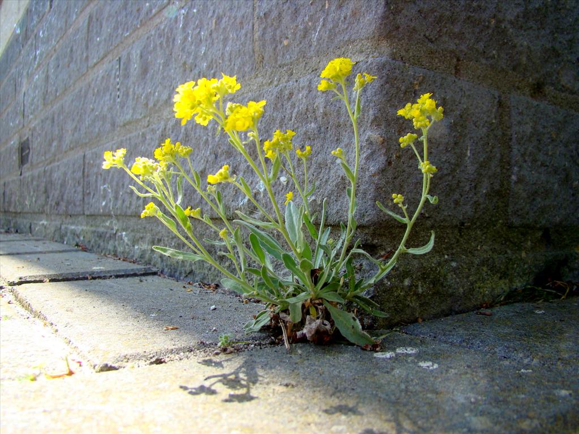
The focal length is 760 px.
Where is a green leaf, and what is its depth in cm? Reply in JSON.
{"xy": [178, 254], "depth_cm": 57.3}
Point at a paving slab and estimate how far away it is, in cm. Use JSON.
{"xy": [137, 317], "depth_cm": 60.1}
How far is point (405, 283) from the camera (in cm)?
59.5
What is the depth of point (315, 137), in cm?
63.2
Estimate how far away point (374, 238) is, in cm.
58.9
